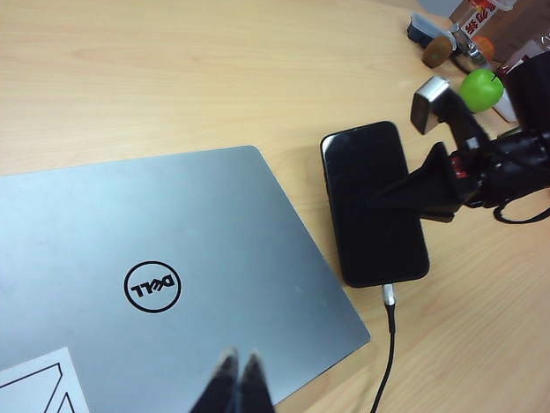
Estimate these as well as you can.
**Question:** Of the two, pixel (159,236) and pixel (145,154), which is closest to the camera?
**Answer:** pixel (159,236)

**Question:** Range to pixel (151,146)?
**Answer:** 392 mm

**Question:** From this vantage point, how far off is pixel (381,371)?
**Answer:** 364 mm

**Question:** What is the true 3D distance from pixel (381,371) to pixel (151,146)?
**Answer:** 303 mm

**Question:** What's the depth to pixel (186,244)?
**Answer:** 324 mm

**Question:** What is the distance between pixel (159,236) and pixel (145,154), measured point to point?
**Answer:** 103 mm

**Question:** How far from the camera would you say pixel (466,174) is?
**Answer:** 349 mm

